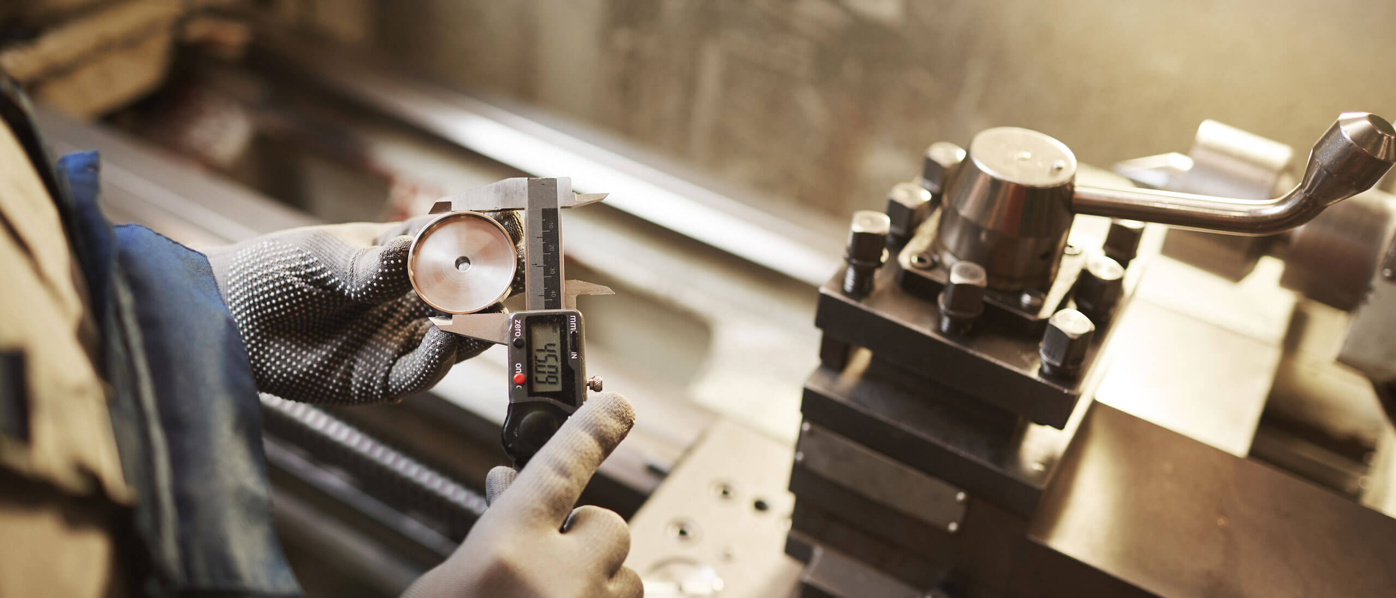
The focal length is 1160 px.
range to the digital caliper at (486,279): 50 centimeters
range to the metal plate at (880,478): 60 centimeters
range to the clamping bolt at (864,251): 55 centimeters
